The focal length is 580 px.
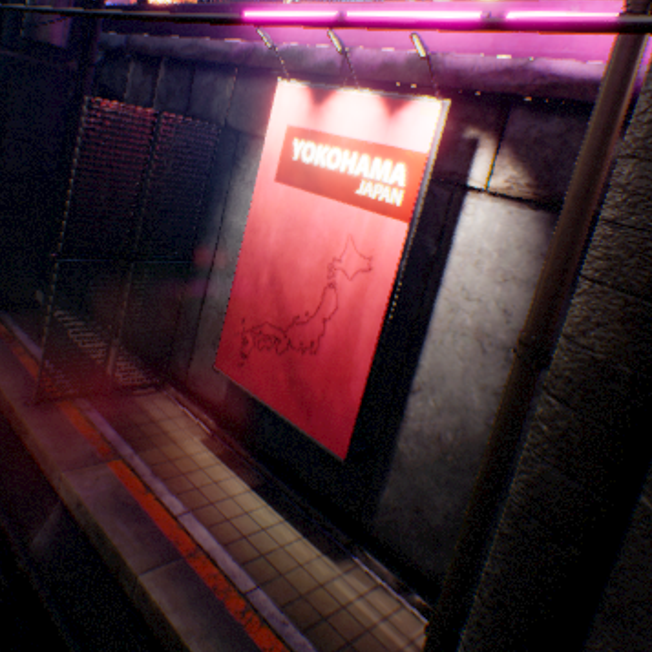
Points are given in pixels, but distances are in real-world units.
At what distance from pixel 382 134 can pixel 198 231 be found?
4348 mm

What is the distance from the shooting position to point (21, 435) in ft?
28.8

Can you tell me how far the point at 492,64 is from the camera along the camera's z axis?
6304mm

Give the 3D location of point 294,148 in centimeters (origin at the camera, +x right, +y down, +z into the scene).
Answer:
(-43, -241, 760)

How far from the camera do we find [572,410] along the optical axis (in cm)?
408

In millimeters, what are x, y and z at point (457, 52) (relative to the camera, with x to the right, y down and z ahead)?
(1630, -3437, 7088)

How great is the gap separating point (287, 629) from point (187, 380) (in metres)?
4.85

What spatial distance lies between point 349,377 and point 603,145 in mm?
3968

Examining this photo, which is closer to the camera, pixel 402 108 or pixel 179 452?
pixel 402 108

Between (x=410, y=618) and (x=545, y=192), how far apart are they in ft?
16.4

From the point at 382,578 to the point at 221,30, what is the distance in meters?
8.99

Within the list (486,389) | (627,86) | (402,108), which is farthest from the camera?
(486,389)

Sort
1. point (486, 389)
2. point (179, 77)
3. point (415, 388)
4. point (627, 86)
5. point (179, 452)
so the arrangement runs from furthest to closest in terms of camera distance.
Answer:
point (179, 77) > point (179, 452) > point (415, 388) > point (486, 389) > point (627, 86)

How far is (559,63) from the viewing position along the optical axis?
19.3ft

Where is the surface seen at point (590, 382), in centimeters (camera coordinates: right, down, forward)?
(161, 30, 399)

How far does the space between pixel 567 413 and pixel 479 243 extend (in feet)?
10.2

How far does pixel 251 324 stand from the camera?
27.5ft

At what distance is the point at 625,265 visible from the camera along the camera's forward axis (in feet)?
12.4

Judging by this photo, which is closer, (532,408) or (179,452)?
(532,408)

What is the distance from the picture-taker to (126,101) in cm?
1139

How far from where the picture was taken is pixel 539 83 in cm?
602

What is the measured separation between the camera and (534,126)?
247 inches

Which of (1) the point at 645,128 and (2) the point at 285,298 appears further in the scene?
(2) the point at 285,298
